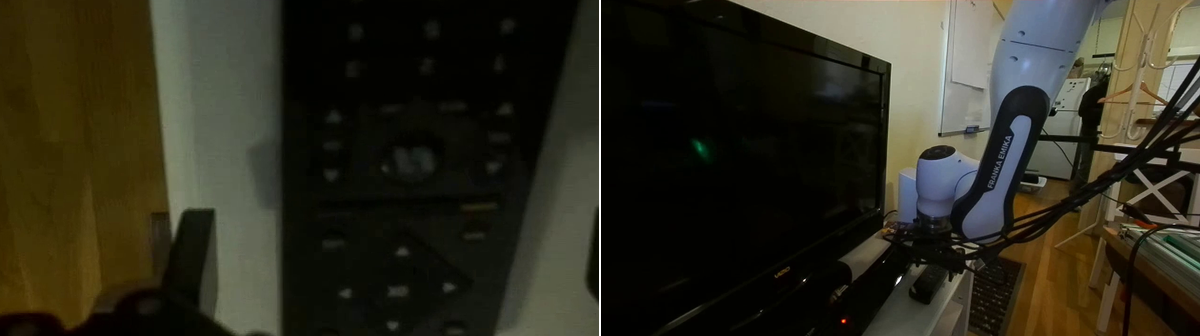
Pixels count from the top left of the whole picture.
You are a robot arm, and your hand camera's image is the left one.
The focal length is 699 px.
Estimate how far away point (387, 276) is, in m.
0.175
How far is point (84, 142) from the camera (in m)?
0.873
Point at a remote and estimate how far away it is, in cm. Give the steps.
Pixel: (420, 99)
Edge pixels: (279, 95), (554, 95)
Size in the image = 554 - 279 = 275 px
True size: about 5.9 cm
Depth = focal length * true size / size in the image = 699 * 5.9 / 275 = 15.0 cm
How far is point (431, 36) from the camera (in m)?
0.142
